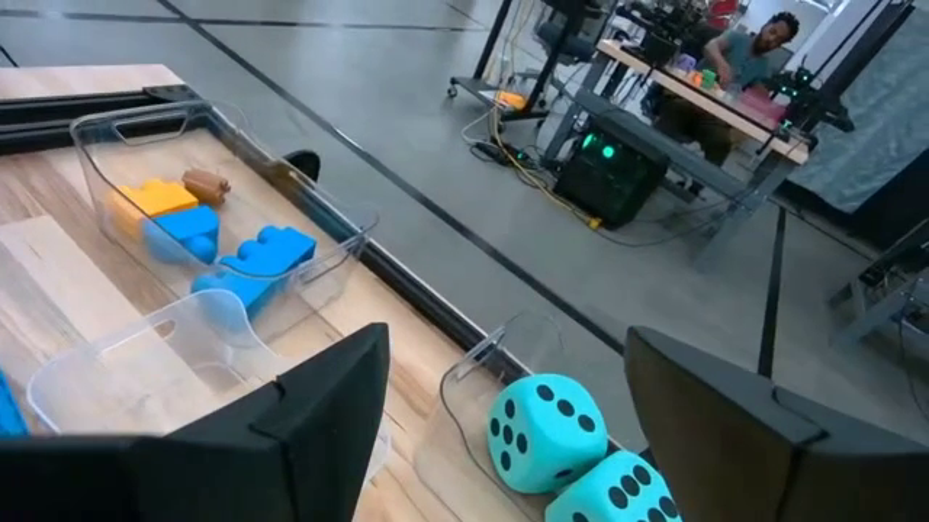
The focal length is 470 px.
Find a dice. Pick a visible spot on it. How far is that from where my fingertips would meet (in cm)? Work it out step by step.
Where the fingertips would meet: pixel (509, 342), depth ≈ 10.9 cm
Dice: pixel (546, 427), depth ≈ 39.1 cm
Ahead = object depth − fingertip depth = 39.1 − 10.9 = 28.2 cm
Right of the fingertips ≈ 5.8 cm
Down from the fingertips ≈ 11.8 cm
Total distance = √(ahead² + right² + down²) = √(28.2² + 5.8² + 11.8²) = 31.1 cm
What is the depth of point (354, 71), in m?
3.300
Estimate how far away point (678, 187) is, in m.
3.185
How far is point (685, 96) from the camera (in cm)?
260.0
